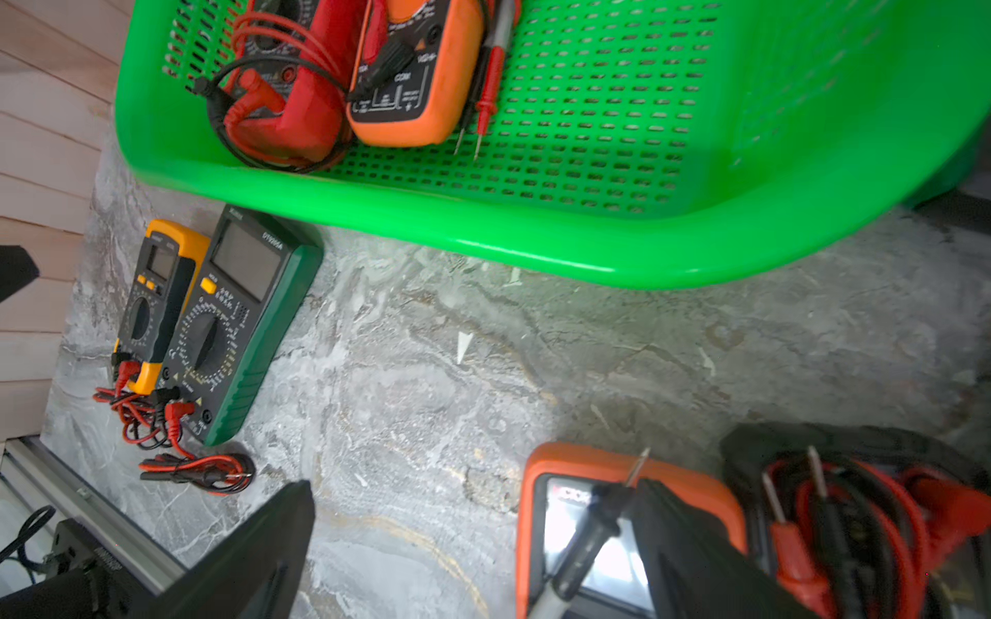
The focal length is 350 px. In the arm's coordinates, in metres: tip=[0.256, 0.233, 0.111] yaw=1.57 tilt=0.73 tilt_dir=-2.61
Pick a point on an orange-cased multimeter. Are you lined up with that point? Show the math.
Orange-cased multimeter: at (541, 466)
Going straight down, the gripper lands at: (537, 450)
Offset right in the image ≈ 0.003 m
Offset up in the image ≈ -0.005 m
Image right, in the arm's axes = (cos(yaw), sin(yaw)) = (cos(1.57), sin(1.57)) = (0.001, 1.000)
Image up, in the arm's axes = (-sin(yaw), cos(yaw)) = (-1.000, 0.001)
Move = offset right · image right + offset up · image up = 0.003 · (0.001, 1.000) + (-0.005) · (-1.000, 0.001) = (0.005, 0.003) m
Goal = tip + move = (0.256, 0.233) + (0.005, 0.003) = (0.261, 0.236) m
Distance to move = √(0.005² + 0.003²) = 0.006 m
Lined up (within 0.02 m)? 0.006 < 0.02, so yes
